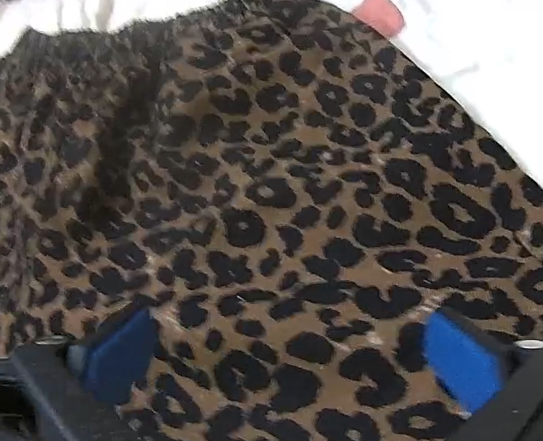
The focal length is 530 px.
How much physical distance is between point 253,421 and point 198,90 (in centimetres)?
20.2

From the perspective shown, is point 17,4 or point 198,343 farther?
point 17,4

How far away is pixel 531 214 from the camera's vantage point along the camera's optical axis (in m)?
0.242

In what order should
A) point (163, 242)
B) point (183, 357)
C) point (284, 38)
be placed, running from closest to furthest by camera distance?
point (183, 357) → point (163, 242) → point (284, 38)

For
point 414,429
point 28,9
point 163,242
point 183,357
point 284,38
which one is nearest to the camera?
point 414,429

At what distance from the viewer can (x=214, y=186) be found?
30.6 cm

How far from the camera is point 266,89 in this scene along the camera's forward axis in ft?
1.077

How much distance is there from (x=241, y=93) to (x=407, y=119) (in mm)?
105

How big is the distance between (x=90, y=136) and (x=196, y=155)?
0.265ft

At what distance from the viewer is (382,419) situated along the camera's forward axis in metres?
0.219

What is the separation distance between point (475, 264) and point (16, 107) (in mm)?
379

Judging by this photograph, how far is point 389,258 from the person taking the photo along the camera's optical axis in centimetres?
25.2

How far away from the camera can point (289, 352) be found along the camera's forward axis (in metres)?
0.237

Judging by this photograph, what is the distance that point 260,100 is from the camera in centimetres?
32.6

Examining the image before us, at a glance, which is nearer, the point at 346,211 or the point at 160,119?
the point at 346,211

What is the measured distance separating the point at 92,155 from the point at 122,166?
0.021 meters

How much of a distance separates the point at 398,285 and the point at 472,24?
205 mm

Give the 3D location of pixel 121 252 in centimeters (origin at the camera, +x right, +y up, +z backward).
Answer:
(-8.9, -2.0, -30.7)

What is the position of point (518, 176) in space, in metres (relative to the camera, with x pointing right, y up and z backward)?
(0.126, 0.021, -0.250)

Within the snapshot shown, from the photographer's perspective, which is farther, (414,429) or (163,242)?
(163,242)

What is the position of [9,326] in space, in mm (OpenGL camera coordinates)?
(-159, -66, -289)

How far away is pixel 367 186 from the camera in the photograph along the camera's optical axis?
0.273m

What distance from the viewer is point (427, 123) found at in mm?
289
